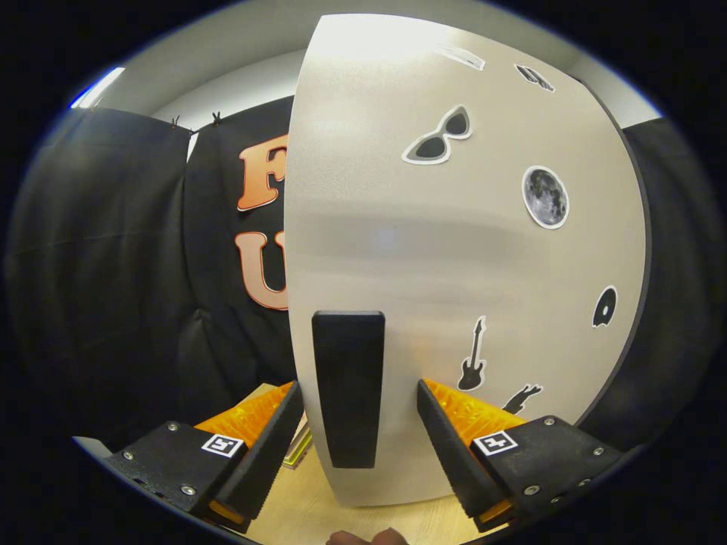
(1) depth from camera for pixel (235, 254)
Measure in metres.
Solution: 0.86 m
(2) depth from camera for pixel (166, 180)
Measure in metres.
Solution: 0.76 m
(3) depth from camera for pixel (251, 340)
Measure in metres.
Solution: 0.90 m
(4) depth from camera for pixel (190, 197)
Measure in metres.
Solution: 0.84 m
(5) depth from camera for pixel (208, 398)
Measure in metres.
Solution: 0.77 m
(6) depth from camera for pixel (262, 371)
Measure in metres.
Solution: 0.92 m
